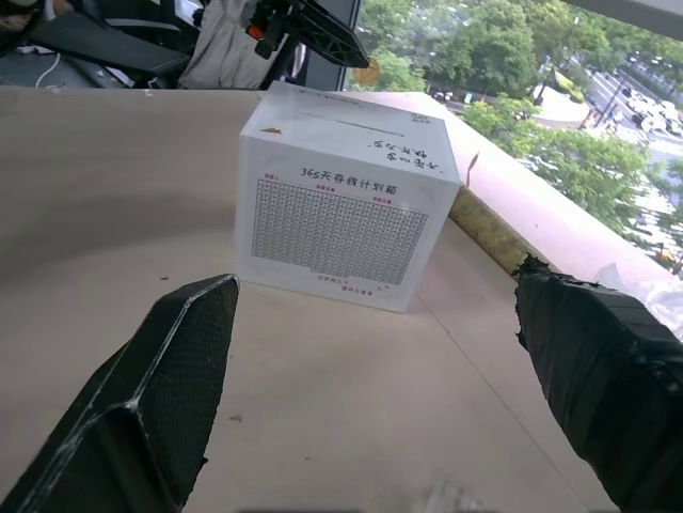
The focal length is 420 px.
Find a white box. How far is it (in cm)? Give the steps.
Pixel: (352, 181)
Edges: (241, 177), (444, 219)
Size in the image = sqrt((444 - 241)^2 + (219 - 177)^2) = 207 px
Physical size ≈ 15.1 cm
Depth = focal length * physical size / size in the image = 420 * 15.1 / 207 = 30.6 cm
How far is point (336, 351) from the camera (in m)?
0.344
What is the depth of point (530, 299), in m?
0.092
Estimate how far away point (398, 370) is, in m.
0.343
